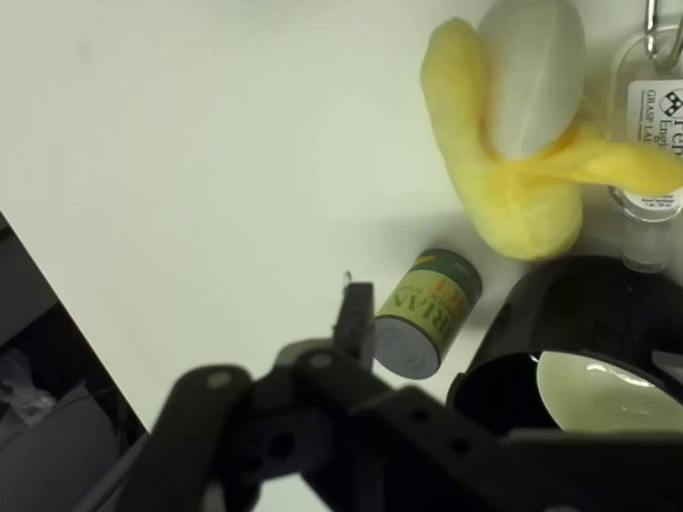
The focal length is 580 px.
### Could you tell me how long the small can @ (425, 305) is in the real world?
Roughly 7.2 cm.

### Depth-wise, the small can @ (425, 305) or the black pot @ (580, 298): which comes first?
The black pot.

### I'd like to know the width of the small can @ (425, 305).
Roughly 4.0 cm.

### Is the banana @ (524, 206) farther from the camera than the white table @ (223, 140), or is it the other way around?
The white table.

